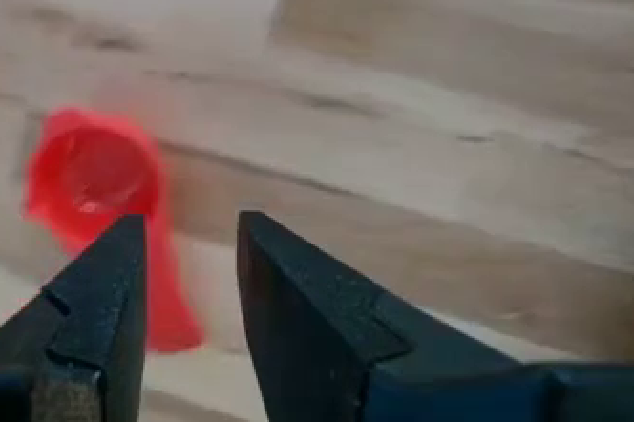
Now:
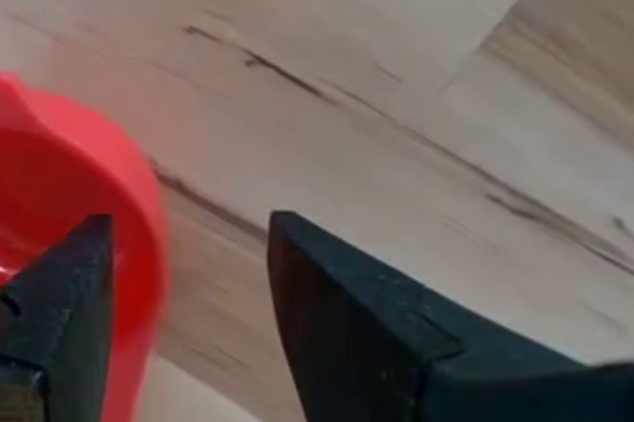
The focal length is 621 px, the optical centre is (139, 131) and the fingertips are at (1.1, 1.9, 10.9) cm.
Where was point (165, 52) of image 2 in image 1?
[139, 85]
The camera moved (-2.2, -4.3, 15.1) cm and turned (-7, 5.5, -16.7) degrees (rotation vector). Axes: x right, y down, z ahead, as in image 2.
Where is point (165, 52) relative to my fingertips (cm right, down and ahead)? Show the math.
In image 1: (139, 85)
Lens distortion: small
With the camera's turn undone = (139, 85) rotated by (7, -5.5, 16.7) degrees = (104, 2)
Shift in x = 104 - 165 = -61 px
Pixels from centre = 104 - 139 = -35 px
Depth = (focal length * move right - pixels from centre * move ahead) / shift = (621 * (-2.2) - (-35) * 15.1) / (-61) = (-1366.2 - (-528.5)) / (-61) = -837.7 / (-61) = 13.7 cm
Right of the camera = (x - centre x) * depth / focal length = (165 - 139) * 13.7 / 621 = 0.6 cm
Down from the camera = (y - centre y) * depth / focal length = (52 - 131) * 13.7 / 621 = -1.7 cm
From the fingertips = (right, down, depth) - fingertips = (0.6, -1.7, 13.7) - (1.1, 1.9, 10.9) = (-0.5, -3.6, 2.8) cm
If I closed now, would that point be between the fingertips? no
